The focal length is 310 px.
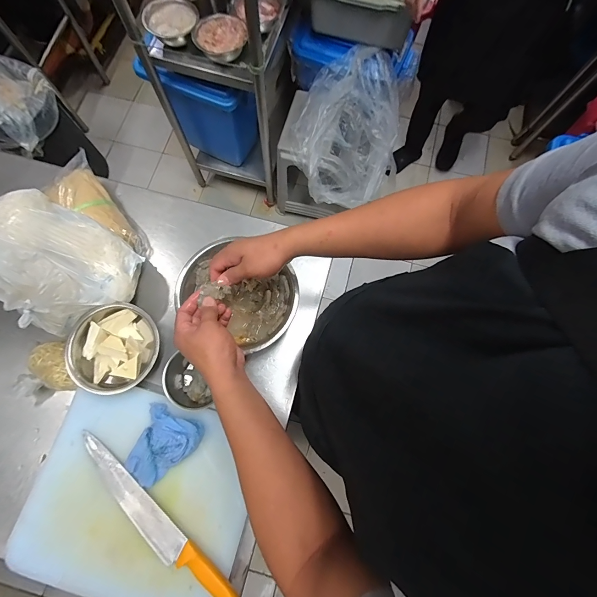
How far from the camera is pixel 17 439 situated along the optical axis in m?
0.62

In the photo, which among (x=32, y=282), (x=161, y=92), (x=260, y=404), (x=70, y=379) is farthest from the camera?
(x=161, y=92)

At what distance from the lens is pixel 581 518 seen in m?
0.15

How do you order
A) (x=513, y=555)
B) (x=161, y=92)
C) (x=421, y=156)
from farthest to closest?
(x=421, y=156) → (x=161, y=92) → (x=513, y=555)

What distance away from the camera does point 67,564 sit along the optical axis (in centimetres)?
54.0

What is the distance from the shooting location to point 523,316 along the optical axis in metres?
0.19

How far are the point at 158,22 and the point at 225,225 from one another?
2.726 feet

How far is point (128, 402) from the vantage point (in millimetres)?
609

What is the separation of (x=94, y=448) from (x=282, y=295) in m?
0.46

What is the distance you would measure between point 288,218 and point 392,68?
30.88 inches

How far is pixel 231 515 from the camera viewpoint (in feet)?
1.86

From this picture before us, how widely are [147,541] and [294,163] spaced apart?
1277 mm

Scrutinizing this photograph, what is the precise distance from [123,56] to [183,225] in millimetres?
1930

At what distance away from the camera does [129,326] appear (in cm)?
62.3

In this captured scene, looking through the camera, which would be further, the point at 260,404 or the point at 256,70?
the point at 256,70

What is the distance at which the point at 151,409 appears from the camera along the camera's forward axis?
1.972 feet

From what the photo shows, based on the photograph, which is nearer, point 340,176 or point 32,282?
point 32,282

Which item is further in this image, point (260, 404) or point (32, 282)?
point (32, 282)

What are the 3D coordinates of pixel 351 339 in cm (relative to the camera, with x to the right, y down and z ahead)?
(5.7, 4.4, 33.1)

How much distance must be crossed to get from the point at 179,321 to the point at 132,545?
432 mm

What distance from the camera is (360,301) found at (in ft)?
1.24

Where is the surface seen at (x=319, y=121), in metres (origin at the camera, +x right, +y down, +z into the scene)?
(0.083, -0.702, 1.227)

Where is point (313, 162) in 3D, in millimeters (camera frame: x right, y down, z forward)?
(64, -565, 1278)
